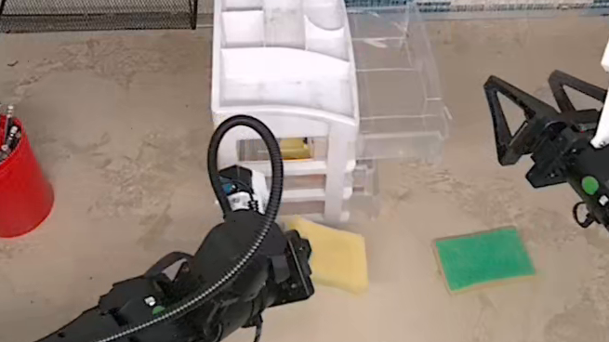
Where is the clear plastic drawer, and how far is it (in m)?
(403, 114), 0.940 m
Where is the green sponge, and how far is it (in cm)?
(477, 258), 93.0 cm
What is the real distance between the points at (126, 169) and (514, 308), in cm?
57.1
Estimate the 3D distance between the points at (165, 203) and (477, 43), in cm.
58.6
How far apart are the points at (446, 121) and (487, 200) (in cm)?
21.3
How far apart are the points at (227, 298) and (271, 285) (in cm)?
8.6
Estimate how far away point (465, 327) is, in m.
0.891
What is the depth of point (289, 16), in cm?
95.0
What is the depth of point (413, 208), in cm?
100.0
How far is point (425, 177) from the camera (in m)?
1.039
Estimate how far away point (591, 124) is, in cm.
58.0
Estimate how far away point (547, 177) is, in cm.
59.6
